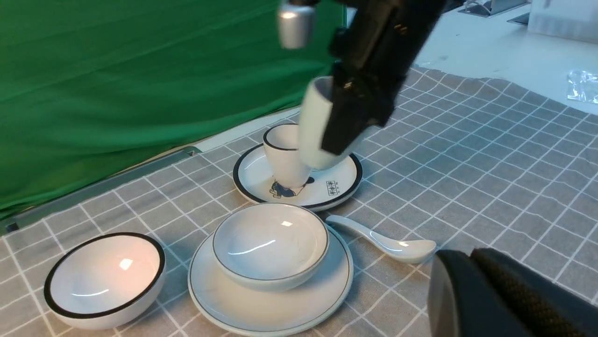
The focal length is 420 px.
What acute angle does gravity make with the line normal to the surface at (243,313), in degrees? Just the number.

14

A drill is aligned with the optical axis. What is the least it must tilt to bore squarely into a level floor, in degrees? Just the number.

56

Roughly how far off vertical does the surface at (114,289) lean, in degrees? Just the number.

84

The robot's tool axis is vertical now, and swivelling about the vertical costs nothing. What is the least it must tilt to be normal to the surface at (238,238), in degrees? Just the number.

32

